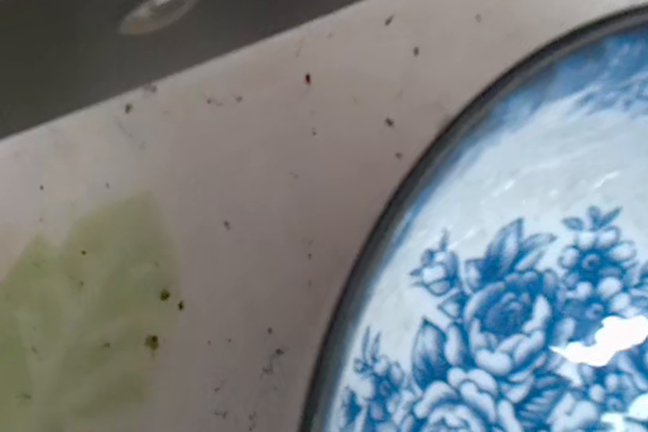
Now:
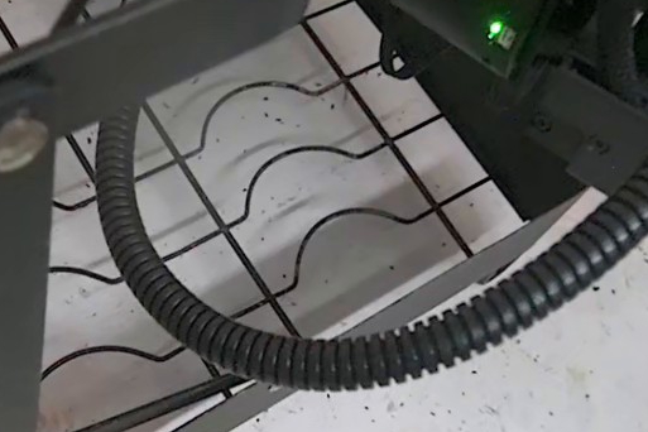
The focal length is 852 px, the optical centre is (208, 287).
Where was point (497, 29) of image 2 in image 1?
moved
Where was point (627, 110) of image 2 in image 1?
moved
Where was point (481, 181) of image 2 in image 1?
out of view
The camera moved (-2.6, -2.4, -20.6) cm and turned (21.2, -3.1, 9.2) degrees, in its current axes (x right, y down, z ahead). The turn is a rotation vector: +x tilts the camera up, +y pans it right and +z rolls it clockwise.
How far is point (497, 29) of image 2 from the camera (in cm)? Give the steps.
Match in image 1: it moved, so can't triangulate
Depth by eye ≈ 25.3 cm
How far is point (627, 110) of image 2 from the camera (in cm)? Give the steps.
Match in image 1: it moved, so can't triangulate
Depth by eye ≈ 23.7 cm
